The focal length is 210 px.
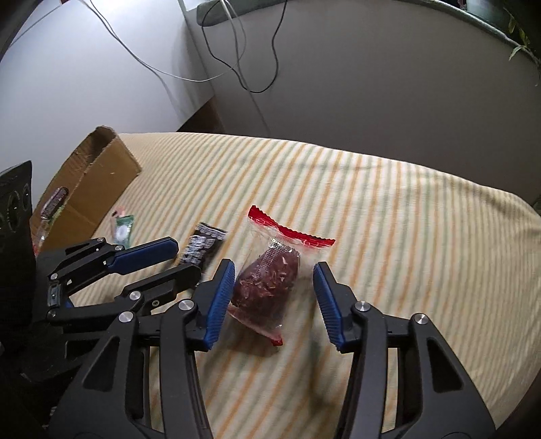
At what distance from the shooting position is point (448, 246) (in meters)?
0.115

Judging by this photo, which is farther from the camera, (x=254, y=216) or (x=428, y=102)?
(x=428, y=102)

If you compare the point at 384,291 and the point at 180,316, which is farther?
the point at 384,291

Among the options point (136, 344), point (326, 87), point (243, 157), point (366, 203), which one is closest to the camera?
point (136, 344)

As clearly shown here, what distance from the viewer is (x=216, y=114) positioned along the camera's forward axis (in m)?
0.664

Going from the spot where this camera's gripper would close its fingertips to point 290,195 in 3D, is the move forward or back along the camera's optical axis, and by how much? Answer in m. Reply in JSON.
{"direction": "forward", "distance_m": 0.038}

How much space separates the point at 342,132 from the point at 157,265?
0.531 metres

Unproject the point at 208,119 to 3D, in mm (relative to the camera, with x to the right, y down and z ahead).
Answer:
(-224, -334, 660)

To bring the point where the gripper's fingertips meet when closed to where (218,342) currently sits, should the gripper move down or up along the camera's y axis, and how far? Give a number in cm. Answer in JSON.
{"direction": "down", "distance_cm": 5.1}

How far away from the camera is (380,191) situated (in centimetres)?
15.1

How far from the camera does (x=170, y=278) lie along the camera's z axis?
0.363ft

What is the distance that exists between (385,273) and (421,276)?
2.8cm

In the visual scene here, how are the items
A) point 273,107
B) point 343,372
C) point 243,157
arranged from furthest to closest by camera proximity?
point 273,107 → point 243,157 → point 343,372

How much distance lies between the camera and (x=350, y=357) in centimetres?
9.7

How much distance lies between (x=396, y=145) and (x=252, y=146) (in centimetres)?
44.3

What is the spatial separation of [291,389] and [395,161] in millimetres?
201

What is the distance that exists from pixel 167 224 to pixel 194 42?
0.569 meters

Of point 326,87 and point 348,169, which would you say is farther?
point 326,87

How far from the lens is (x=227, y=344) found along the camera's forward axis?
4.60 inches

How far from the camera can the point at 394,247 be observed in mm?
127

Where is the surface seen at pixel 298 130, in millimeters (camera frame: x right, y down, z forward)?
(78, -245, 575)

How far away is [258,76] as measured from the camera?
46.6 cm

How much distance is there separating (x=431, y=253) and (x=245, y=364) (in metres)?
0.150

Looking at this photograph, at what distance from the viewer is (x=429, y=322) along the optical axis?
5.7 centimetres

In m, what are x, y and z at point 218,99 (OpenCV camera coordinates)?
(-0.175, -0.372, 0.592)

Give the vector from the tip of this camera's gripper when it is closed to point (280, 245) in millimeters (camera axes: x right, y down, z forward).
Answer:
(4, -20, -19)

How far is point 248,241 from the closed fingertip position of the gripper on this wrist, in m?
0.034
